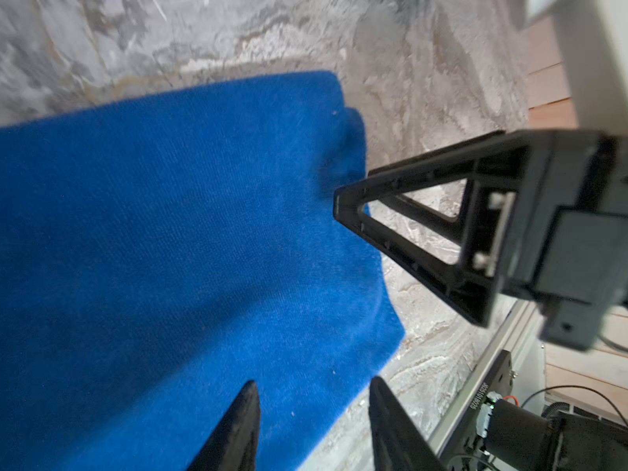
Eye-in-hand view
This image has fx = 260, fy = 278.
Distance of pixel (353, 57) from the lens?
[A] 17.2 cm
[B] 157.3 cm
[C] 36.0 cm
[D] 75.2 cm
[A] 17.2 cm
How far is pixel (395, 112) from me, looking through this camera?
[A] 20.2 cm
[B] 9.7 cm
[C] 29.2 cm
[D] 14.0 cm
[A] 20.2 cm
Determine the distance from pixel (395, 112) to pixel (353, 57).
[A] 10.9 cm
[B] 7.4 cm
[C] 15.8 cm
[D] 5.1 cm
[D] 5.1 cm
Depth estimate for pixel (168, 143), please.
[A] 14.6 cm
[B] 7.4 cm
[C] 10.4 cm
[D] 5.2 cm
[C] 10.4 cm
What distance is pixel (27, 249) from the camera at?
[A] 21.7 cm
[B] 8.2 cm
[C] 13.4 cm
[B] 8.2 cm
